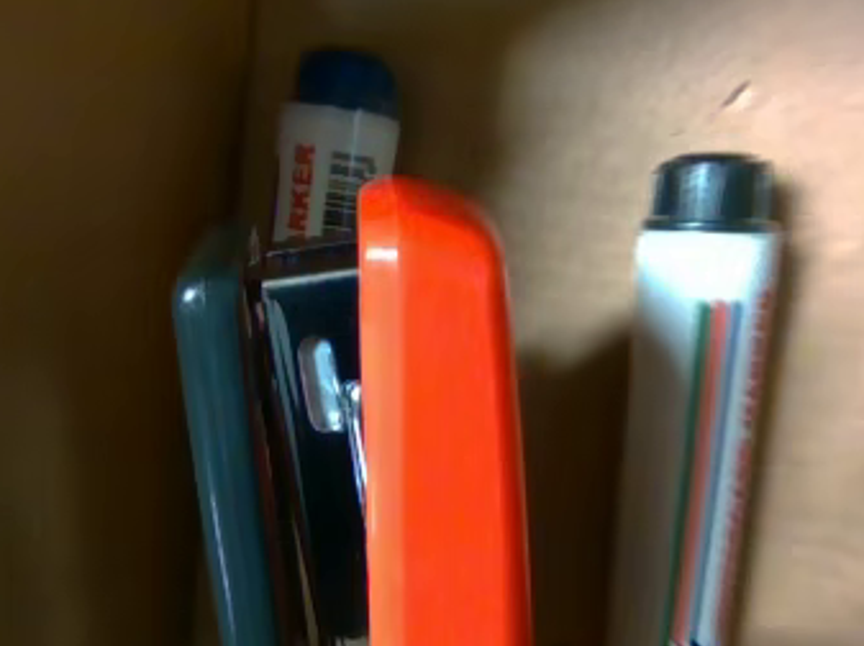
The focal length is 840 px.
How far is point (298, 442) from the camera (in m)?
0.07
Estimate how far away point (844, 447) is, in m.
0.11
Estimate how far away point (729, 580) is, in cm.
10.5
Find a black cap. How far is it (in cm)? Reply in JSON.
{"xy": [708, 185], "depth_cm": 9.7}
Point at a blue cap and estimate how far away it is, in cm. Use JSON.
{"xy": [344, 80], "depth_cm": 10.7}
